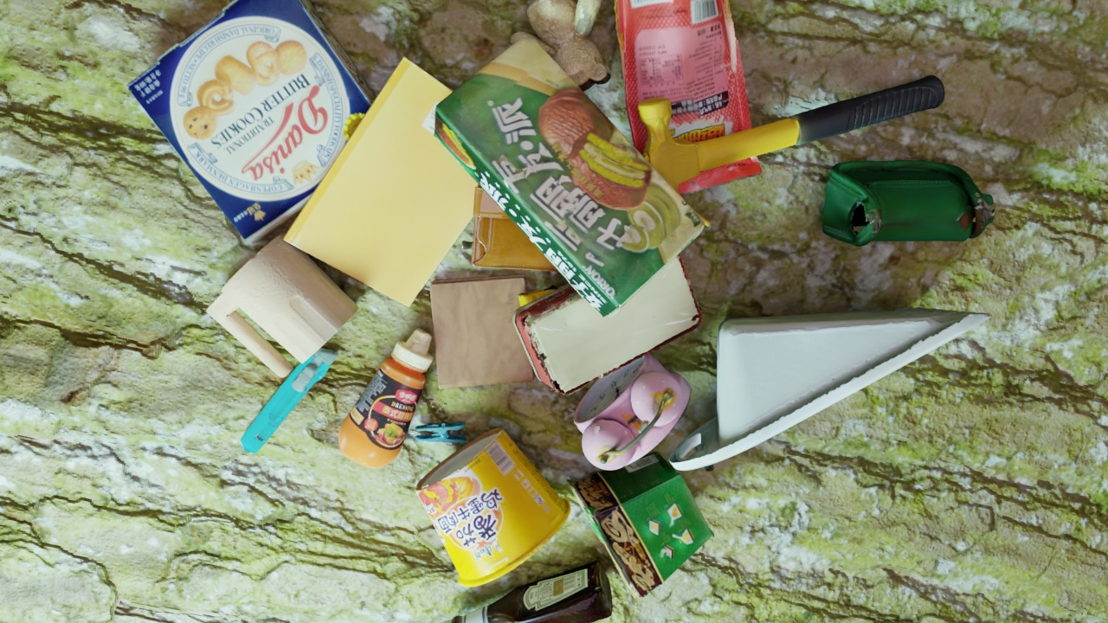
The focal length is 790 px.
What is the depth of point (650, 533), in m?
0.781
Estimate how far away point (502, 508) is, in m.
0.758
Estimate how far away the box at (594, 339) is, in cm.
76.8
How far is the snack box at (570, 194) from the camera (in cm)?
71.5
